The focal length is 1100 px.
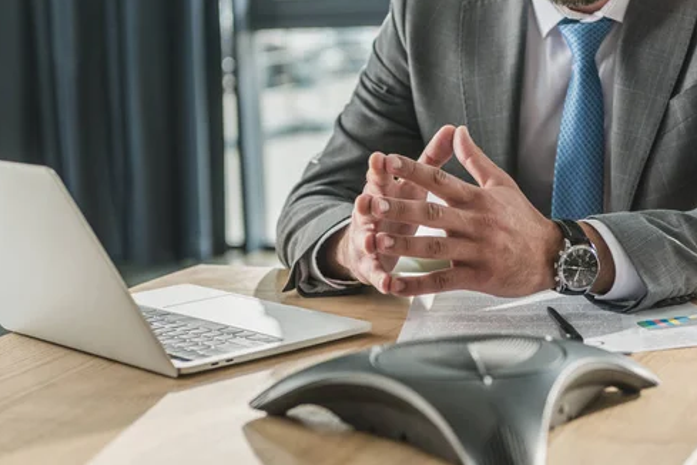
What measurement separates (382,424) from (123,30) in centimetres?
338

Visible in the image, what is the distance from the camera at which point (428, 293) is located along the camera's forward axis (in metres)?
1.05

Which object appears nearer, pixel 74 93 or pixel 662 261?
pixel 662 261

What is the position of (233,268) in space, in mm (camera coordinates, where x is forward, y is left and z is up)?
(1305, 137, -43)

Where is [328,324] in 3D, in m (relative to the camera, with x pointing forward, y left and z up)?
(1.00, 0.02, -0.08)

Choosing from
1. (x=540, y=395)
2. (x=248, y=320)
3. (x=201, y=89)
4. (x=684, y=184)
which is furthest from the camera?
(x=201, y=89)

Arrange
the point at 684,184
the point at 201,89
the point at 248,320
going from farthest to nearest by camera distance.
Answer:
1. the point at 201,89
2. the point at 684,184
3. the point at 248,320

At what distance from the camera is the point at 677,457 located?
2.23 feet

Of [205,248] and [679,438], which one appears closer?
[679,438]

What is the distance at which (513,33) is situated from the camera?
5.04ft

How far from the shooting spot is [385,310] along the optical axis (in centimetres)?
108

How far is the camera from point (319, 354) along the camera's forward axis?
0.93 meters

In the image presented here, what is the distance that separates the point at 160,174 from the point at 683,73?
9.02ft

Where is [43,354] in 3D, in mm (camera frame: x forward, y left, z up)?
(964, 266, -106)

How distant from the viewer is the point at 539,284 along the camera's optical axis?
1.07m

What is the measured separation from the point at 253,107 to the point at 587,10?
2.53 meters

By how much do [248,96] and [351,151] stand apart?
8.06ft

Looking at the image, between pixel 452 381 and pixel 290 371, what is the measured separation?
22 centimetres

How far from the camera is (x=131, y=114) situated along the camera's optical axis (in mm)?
3887

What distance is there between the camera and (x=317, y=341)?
3.12 feet

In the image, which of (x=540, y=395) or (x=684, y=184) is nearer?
(x=540, y=395)

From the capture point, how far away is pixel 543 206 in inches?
61.1

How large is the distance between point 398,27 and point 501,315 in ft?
2.32
